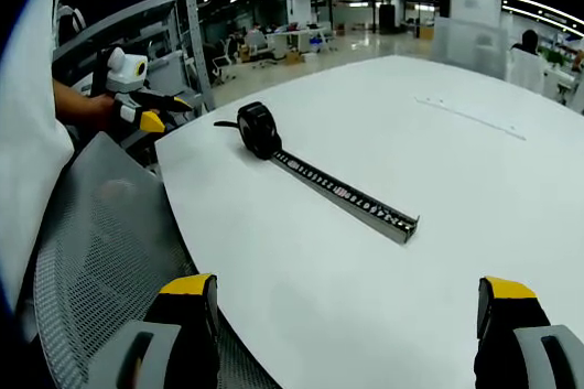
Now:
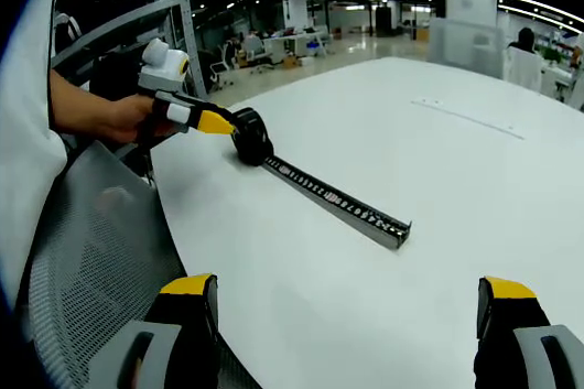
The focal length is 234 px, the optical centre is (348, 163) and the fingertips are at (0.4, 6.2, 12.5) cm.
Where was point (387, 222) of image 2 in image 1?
[395, 216]
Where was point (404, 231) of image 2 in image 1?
[412, 226]
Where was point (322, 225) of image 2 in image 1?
[330, 219]
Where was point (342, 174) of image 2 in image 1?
[350, 169]
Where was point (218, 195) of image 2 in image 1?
[226, 188]
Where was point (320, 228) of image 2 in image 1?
[328, 222]
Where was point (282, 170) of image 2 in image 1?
[291, 164]
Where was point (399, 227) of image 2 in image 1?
[407, 221]
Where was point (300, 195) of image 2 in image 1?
[308, 189]
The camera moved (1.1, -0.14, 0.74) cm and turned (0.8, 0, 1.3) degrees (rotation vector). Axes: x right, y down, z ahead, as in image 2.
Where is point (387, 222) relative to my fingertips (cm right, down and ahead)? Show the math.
Match in image 1: (395, 216)
Lens distortion: small
Without the rotation = (395, 216) rotated by (-0.8, 0, -1.3) degrees = (396, 218)
Disparity in x = 396 - 387 = 9 px, too small to triangulate
Depth by eye ≈ 23.6 cm
Right of the camera ≈ 4.0 cm
Down from the camera ≈ 6.1 cm
Offset = (right, down, depth) - fingertips = (4.0, 6.1, 23.6) - (0.4, 6.2, 12.5) = (3.6, -0.1, 11.1) cm
Would closing now pinch that exact spot? no
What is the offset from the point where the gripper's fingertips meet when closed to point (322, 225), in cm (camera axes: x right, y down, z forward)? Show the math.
Match in image 1: (330, 219)
Lens distortion: too large to triangulate
Depth by eye ≈ 24.8 cm
Right of the camera ≈ -2.9 cm
Down from the camera ≈ 6.7 cm
Offset = (right, down, depth) - fingertips = (-2.9, 6.7, 24.8) - (0.4, 6.2, 12.5) = (-3.3, 0.5, 12.3) cm
Would closing now pinch that exact spot? no
